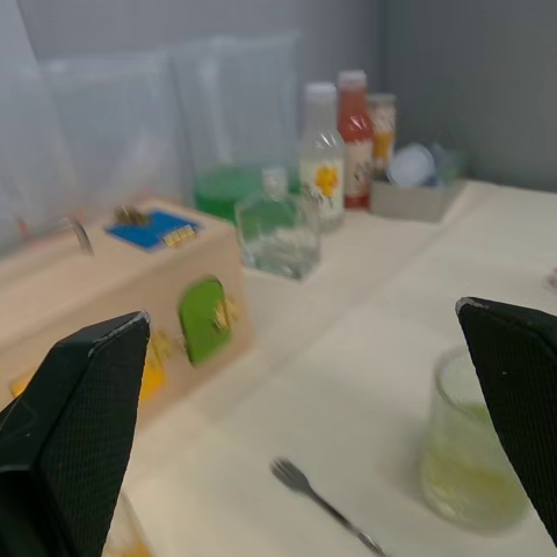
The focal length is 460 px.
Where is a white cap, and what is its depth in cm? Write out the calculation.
Pixel: (323, 92)
Opposite edges: (305, 92), (335, 92)
Span in pixels = 335 - 305 = 30 px
Real span ≈ 3.9 cm
Distance from the camera = focal length * real span / span in pixels = 460 * 3.9 / 30 = 59.8 cm
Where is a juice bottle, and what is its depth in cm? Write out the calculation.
Pixel: (353, 121)
Opposite edges: (355, 71), (355, 208)
Span in pixels = 208 - 71 = 137 px
Real span ≈ 19.4 cm
Distance from the camera = focal length * real span / span in pixels = 460 * 19.4 / 137 = 65.1 cm
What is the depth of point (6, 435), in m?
0.06
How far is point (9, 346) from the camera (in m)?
0.28
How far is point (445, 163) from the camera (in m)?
0.74
